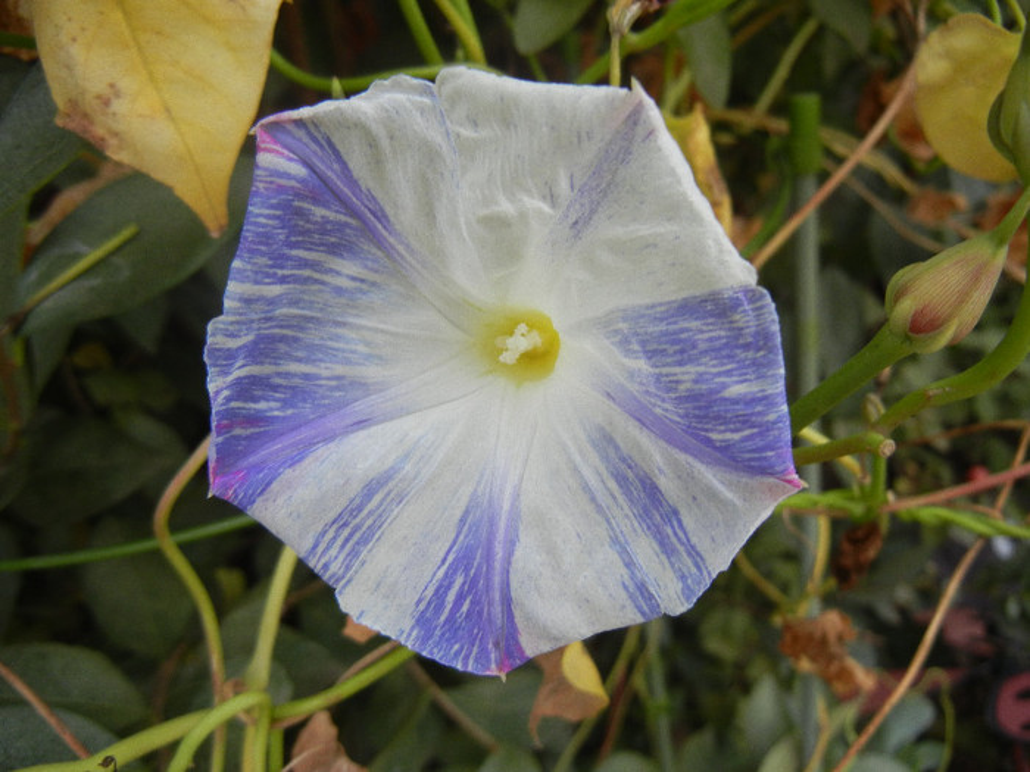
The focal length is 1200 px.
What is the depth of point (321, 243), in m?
0.133
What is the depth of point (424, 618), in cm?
13.6
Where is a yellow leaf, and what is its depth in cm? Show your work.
Location: (964, 91)
Edges: (963, 13), (967, 174)
Apparent span = √((967 − 963)² + (174 − 13)²) = 161 px
Physical span ≈ 2.2 cm
Depth = focal length × physical span ÷ apparent span = 1200 × 2.2 ÷ 161 = 16.4 cm
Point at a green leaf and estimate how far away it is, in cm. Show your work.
Location: (125, 263)
Edges: (22, 302), (249, 181)
Apparent span = √((249 − 22)² + (302 − 181)²) = 257 px
Physical span ≈ 3.8 cm
Depth = focal length × physical span ÷ apparent span = 1200 × 3.8 ÷ 257 = 17.7 cm
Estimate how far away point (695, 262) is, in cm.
12.4
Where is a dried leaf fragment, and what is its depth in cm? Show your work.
Location: (568, 687)
Edges: (536, 737), (584, 647)
Apparent span = √((584 − 536)² + (737 − 647)²) = 102 px
Physical span ≈ 1.4 cm
Depth = focal length × physical span ÷ apparent span = 1200 × 1.4 ÷ 102 = 16.5 cm
